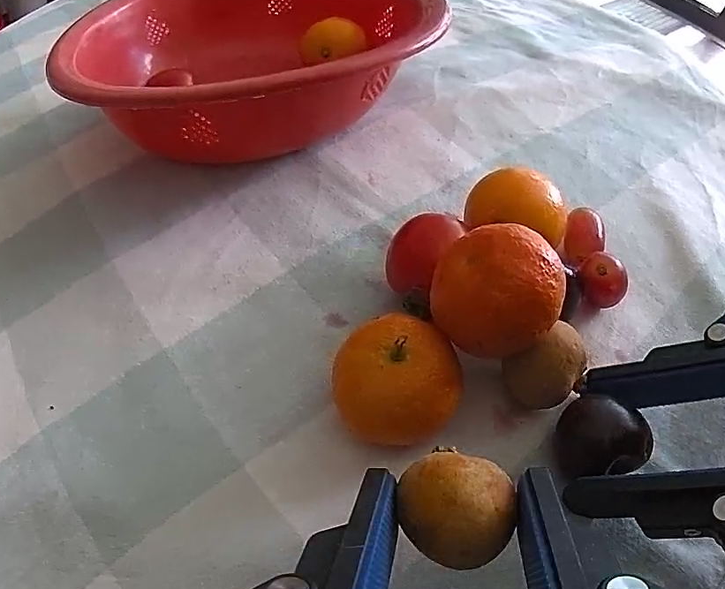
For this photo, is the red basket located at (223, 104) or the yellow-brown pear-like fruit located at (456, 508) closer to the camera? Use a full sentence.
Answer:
Looking at the red basket located at (223, 104) and the yellow-brown pear-like fruit located at (456, 508), the camera sits closer to the yellow-brown pear-like fruit.
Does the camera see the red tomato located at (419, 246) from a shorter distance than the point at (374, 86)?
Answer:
yes
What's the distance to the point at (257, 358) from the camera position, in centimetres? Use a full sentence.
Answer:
From the viewpoint of this photo, the point at (257, 358) is 18cm away.
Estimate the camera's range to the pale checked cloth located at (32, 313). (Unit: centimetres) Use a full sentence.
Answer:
The pale checked cloth located at (32, 313) lies at roughly 19cm from the camera.
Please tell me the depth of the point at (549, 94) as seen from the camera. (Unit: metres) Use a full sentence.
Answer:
From where the picture was taken, the point at (549, 94) is about 0.29m away.
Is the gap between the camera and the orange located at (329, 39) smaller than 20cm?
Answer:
no
